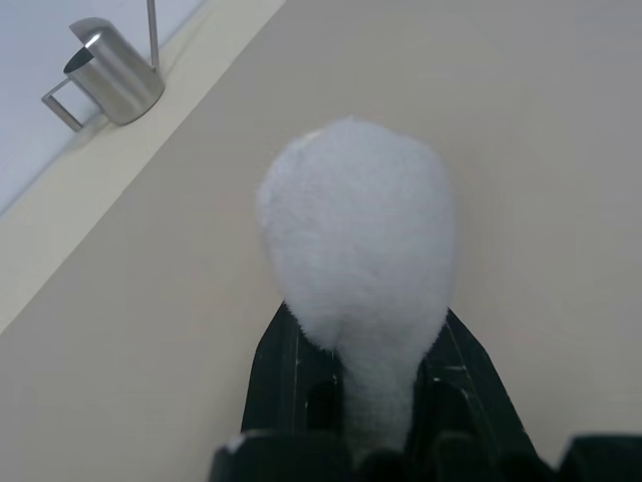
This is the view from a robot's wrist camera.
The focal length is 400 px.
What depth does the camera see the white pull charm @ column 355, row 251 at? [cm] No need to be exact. About 6 cm.
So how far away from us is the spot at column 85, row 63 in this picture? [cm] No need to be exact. 45 cm or so.
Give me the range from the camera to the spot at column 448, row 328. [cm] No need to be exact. It's roughly 7 cm from the lens.
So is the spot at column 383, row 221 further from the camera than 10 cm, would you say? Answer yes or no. No
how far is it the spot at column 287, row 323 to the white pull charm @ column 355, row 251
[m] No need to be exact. It comes to 0.02 m.
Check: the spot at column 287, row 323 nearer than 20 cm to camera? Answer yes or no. Yes
